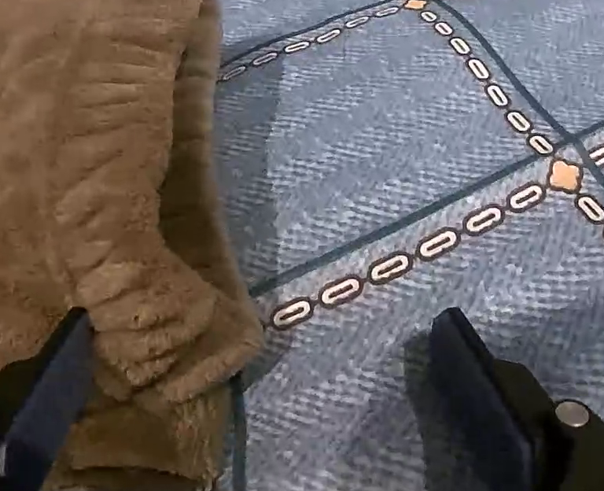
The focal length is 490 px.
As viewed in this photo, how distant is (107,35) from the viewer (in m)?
0.13

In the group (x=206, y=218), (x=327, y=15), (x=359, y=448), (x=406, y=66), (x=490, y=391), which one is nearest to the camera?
(x=490, y=391)

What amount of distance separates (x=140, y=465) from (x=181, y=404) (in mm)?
20

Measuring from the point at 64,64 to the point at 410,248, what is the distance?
4.64 inches

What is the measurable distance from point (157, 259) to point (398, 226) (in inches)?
2.91

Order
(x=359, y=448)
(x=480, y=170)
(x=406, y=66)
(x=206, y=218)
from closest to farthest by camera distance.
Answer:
(x=359, y=448)
(x=206, y=218)
(x=480, y=170)
(x=406, y=66)

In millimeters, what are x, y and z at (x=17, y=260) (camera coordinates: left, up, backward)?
(74, -6, -112)

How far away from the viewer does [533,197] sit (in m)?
0.14

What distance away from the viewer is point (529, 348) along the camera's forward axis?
110 millimetres

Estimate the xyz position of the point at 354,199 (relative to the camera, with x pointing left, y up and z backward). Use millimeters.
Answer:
(-17, 15, -158)

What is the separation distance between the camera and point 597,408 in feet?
0.31

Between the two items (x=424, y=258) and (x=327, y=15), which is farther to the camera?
(x=327, y=15)

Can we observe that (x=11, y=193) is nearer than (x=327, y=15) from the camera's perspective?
Yes

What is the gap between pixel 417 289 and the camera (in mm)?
132

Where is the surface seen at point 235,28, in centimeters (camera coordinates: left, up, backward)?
(3.5, 11.6, -23.9)

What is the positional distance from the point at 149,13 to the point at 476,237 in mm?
122

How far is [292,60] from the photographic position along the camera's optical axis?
0.693 ft

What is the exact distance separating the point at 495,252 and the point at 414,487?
6.9cm

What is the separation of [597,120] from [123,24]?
0.547 feet

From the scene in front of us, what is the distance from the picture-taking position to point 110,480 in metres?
0.11

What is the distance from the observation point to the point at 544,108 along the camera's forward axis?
0.16 m

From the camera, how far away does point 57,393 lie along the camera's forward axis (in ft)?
0.29

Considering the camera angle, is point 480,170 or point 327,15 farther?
point 327,15
